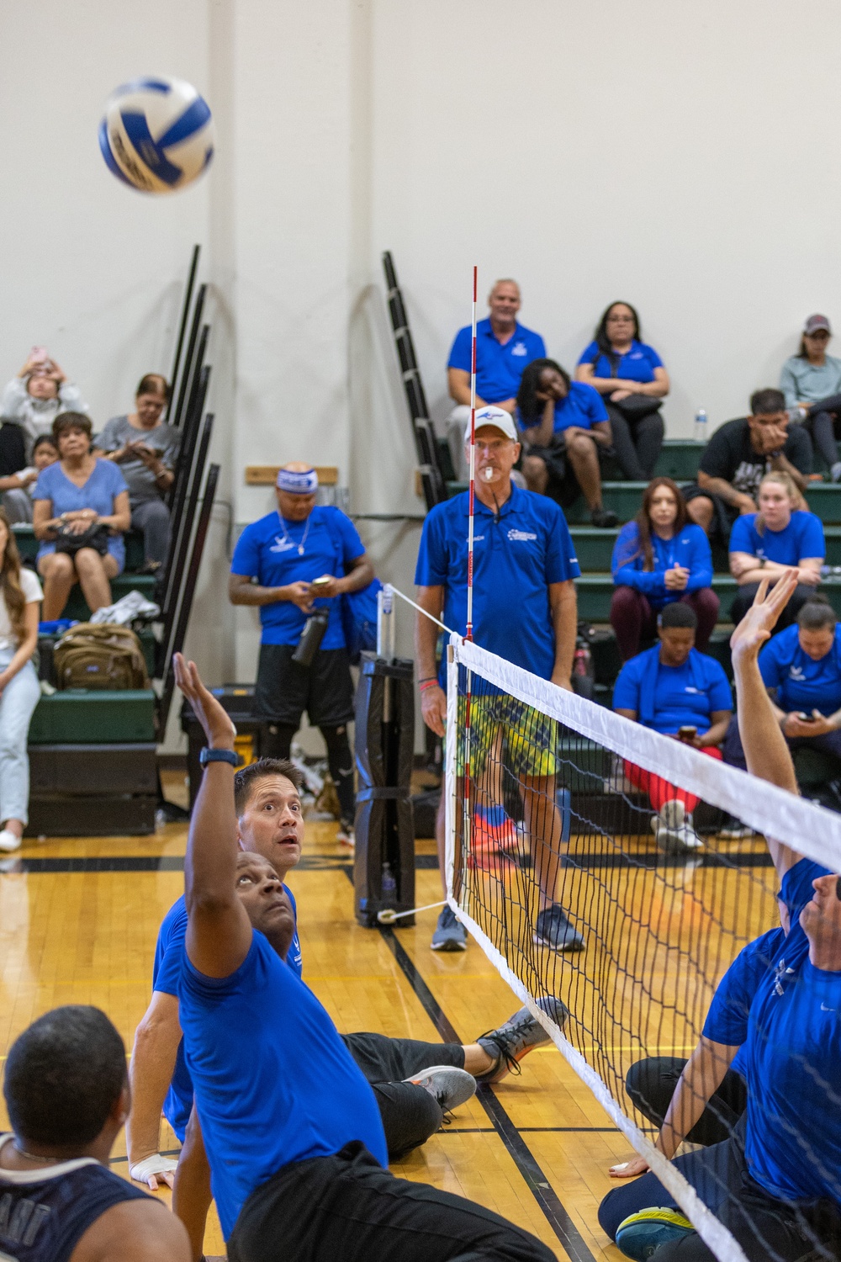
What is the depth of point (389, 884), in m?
12.750
